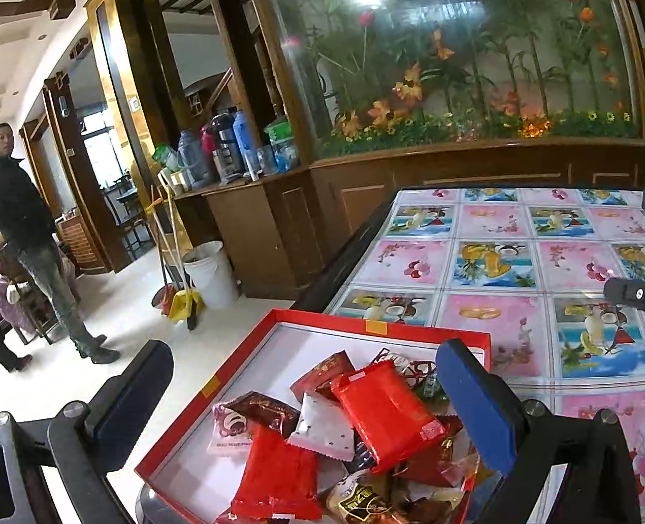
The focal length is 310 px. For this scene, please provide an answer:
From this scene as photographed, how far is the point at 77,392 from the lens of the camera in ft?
4.580

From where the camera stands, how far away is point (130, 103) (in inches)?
62.86

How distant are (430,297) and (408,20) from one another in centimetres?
128.6

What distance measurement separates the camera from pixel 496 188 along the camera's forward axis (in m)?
0.625

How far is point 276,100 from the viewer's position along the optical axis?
1602 millimetres

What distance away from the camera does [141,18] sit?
1.425 metres

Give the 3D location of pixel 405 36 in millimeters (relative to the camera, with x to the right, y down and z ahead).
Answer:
(382, -978, 1075)

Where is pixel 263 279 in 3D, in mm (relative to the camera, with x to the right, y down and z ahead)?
(-348, 102, 1841)

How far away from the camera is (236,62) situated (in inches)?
52.66

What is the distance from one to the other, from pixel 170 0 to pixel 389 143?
3371 mm

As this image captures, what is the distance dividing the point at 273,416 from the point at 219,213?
1617 millimetres

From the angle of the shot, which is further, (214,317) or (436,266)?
(214,317)

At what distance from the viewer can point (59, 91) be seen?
213.9cm

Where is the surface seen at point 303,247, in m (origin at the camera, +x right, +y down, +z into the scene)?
(-0.100, -0.081, 1.691)

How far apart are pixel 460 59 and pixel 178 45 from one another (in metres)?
4.224

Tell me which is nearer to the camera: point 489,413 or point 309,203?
point 489,413

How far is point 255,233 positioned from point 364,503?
160.1cm

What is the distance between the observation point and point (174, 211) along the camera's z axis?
1.833 metres

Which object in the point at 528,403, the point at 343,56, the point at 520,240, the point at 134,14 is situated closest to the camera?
the point at 528,403

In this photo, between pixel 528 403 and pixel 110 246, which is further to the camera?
pixel 110 246

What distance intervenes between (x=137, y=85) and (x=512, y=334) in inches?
88.19

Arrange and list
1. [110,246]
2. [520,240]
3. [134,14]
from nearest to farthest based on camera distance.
[520,240], [134,14], [110,246]

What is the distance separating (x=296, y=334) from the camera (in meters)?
0.376
